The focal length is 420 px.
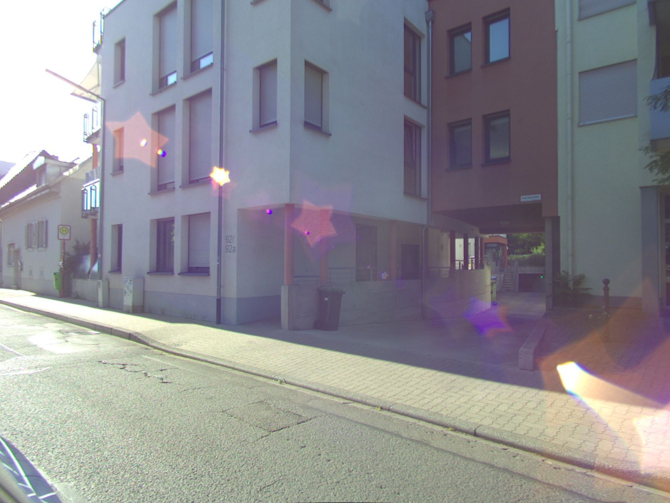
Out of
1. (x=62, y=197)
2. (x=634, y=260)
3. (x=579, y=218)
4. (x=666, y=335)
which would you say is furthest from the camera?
(x=62, y=197)

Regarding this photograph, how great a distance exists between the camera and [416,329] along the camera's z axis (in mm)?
12719

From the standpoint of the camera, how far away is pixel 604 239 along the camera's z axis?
10.4m

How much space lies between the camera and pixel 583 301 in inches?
414

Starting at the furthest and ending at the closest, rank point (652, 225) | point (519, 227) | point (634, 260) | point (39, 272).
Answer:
point (39, 272) → point (519, 227) → point (634, 260) → point (652, 225)

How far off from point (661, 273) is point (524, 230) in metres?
7.54

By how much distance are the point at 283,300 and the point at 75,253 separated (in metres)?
12.8

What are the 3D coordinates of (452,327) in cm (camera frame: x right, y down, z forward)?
(393, 248, 1394)

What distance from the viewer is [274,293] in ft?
35.2

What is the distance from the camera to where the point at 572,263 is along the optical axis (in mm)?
10690

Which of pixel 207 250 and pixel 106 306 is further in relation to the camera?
pixel 106 306

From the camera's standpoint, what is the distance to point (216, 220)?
10.4 metres

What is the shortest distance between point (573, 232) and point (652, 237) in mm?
1903

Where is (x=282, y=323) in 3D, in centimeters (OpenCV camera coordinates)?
(-134, 180, 1074)

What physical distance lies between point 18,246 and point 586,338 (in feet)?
90.9

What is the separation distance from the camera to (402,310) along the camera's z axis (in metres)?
12.4

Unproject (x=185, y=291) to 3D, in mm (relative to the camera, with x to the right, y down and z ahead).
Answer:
(-3976, 1022, 11199)

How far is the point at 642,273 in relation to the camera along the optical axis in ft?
32.3

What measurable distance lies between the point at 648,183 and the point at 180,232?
1140 cm

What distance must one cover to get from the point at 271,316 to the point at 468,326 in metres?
7.56

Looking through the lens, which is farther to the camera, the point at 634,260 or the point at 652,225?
the point at 634,260

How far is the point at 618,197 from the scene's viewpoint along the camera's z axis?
33.4 ft

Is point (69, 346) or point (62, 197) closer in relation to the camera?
point (69, 346)
